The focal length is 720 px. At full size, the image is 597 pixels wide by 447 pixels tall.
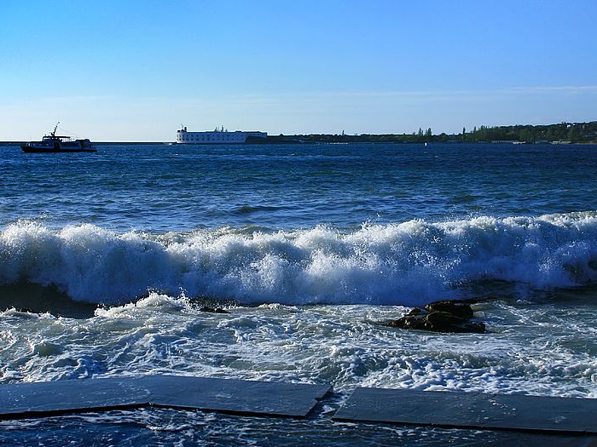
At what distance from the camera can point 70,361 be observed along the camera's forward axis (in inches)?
289

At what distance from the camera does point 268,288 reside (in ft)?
40.2

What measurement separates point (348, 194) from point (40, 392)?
22287mm

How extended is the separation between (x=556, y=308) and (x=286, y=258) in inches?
187

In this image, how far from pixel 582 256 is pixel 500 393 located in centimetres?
950

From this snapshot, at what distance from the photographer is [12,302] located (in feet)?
38.8

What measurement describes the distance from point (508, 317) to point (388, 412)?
5004mm

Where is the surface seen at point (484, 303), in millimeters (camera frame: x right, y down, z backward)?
(2904, 1252, -11269)

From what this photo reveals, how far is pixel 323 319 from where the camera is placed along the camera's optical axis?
376 inches

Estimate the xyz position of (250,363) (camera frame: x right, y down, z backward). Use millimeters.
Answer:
(-499, 1448, -7376)

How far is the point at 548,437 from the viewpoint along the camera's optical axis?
530 centimetres

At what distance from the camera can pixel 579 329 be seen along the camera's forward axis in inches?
365

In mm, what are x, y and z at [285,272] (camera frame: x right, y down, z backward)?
(-233, 853, -12538)

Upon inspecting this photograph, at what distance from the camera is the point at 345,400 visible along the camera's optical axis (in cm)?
610

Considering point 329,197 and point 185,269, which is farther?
point 329,197

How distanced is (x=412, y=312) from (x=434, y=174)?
3295cm

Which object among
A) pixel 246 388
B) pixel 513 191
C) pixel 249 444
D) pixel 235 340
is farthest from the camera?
pixel 513 191

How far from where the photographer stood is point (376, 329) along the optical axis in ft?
29.5

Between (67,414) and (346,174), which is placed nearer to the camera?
(67,414)

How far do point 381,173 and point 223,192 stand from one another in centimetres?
1636

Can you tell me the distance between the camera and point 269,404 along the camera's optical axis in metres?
5.94

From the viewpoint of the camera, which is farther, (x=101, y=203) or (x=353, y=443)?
(x=101, y=203)

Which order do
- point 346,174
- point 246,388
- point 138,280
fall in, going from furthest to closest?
point 346,174 > point 138,280 > point 246,388
